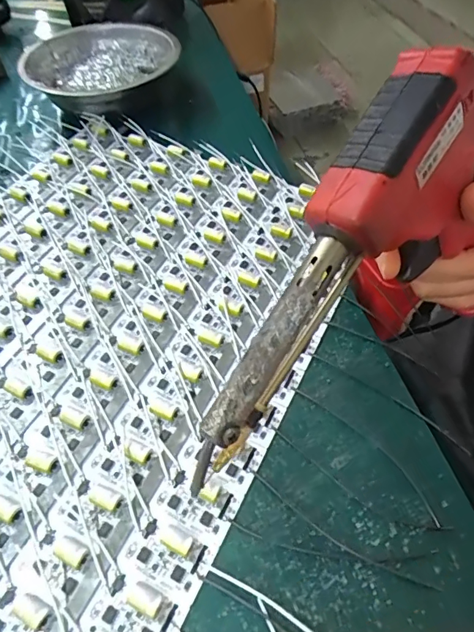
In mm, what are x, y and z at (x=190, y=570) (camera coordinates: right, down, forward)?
(-18, 100, 180)

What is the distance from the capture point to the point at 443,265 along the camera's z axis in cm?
22.6

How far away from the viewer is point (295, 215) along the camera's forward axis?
0.295 meters

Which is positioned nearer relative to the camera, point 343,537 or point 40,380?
point 343,537

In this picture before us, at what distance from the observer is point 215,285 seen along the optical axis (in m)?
0.264

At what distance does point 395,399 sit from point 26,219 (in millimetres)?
257

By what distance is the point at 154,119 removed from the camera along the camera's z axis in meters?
0.421

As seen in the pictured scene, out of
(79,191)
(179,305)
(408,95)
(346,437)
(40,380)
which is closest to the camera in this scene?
(408,95)

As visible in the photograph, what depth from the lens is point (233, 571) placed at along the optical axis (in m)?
0.179

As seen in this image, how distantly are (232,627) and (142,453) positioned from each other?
0.245 feet

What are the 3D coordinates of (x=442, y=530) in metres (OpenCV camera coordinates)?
(0.083, 0.087, 0.185)

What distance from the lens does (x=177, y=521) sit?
0.190 meters

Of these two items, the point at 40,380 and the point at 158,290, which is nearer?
the point at 40,380

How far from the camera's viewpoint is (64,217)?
30.4cm

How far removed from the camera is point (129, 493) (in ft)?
0.643

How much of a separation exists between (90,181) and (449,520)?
0.299 meters

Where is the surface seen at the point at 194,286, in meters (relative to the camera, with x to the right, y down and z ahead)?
(-0.024, -0.017, 0.262)

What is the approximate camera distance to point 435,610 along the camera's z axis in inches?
6.65

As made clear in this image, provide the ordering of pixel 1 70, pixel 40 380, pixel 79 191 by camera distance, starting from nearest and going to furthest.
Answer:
pixel 40 380, pixel 79 191, pixel 1 70

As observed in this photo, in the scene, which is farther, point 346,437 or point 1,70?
point 1,70

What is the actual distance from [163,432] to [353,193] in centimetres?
13.4

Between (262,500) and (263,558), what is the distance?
2.2cm

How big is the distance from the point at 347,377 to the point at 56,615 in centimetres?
15.8
